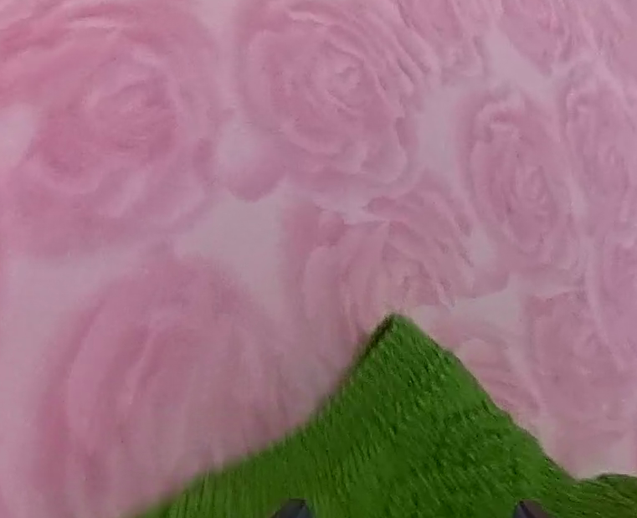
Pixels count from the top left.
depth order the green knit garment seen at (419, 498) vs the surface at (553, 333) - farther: the surface at (553, 333)
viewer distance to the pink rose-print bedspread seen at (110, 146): 250 mm
